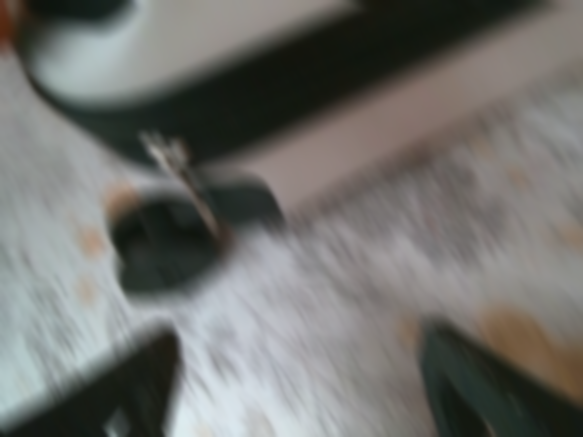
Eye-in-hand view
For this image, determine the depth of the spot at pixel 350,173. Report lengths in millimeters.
approximately 201 mm
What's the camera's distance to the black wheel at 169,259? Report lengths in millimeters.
approximately 198 mm
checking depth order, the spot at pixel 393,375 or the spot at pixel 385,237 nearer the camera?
the spot at pixel 393,375
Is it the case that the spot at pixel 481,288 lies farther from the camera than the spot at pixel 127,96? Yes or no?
yes
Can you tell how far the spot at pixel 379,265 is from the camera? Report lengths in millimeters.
approximately 212 mm
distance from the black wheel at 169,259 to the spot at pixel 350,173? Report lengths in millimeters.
approximately 112 mm
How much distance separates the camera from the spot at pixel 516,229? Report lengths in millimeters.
approximately 203 mm
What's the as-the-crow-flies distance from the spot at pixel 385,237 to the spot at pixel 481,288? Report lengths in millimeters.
approximately 59 mm
